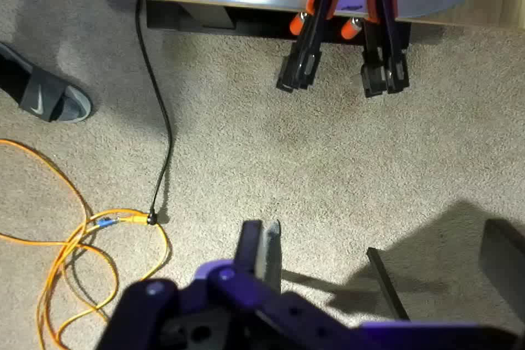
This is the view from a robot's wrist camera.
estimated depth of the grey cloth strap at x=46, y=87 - 1045 millimeters
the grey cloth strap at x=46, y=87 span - 114 millimeters
